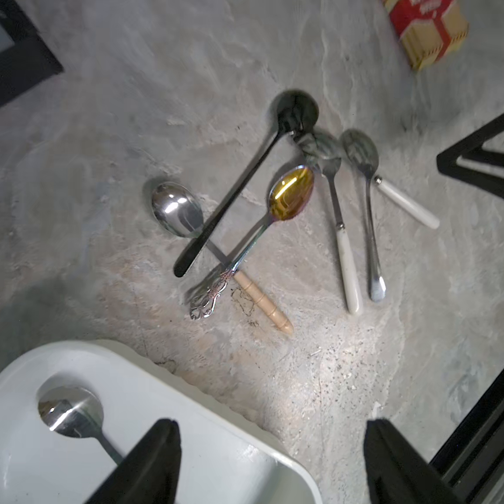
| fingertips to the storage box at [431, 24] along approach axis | 32.2 cm |
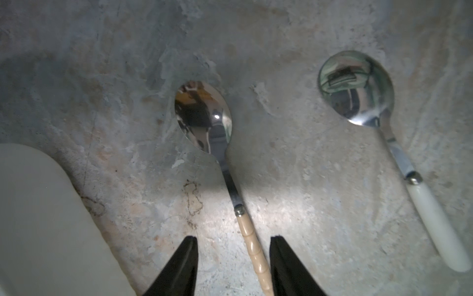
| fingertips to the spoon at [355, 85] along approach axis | 6.3 cm |
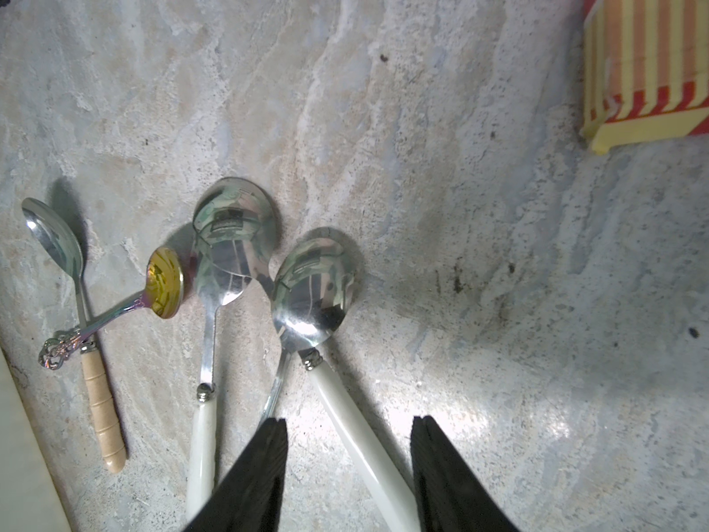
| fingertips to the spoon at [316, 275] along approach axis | 4.5 cm |
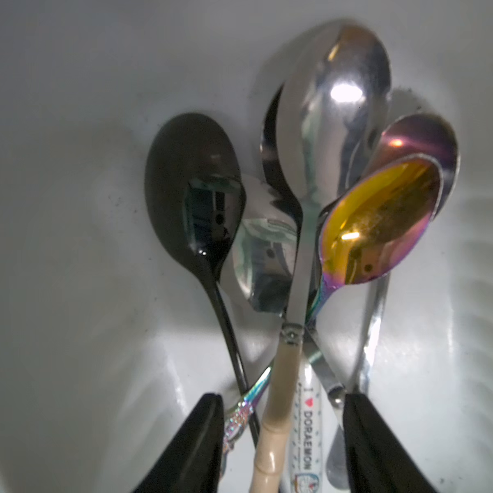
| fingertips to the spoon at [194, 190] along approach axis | 3.4 cm |
